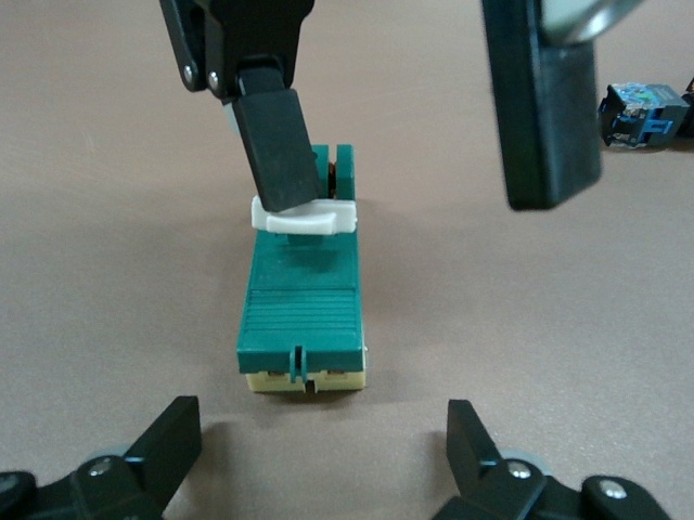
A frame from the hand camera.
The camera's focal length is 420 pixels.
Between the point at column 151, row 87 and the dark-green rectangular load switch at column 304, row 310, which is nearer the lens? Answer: The dark-green rectangular load switch at column 304, row 310.
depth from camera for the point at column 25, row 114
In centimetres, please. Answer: Approximately 31.6cm.
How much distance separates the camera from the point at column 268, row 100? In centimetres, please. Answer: Approximately 14.0cm.
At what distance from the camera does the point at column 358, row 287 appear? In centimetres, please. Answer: Approximately 16.0cm.
